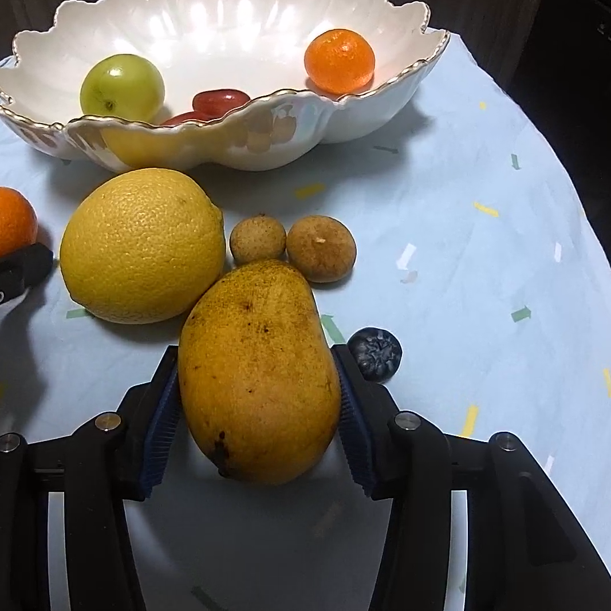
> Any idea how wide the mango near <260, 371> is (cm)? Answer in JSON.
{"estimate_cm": 4.4}
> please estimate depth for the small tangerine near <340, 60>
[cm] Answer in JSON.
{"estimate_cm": 18.0}
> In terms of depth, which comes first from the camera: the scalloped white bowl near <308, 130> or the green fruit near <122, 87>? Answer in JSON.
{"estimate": "scalloped white bowl"}
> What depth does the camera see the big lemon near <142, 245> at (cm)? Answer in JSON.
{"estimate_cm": 9.7}
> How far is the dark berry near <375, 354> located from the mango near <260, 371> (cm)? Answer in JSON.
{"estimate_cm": 4.7}
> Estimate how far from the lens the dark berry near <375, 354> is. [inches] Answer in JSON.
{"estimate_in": 4.5}
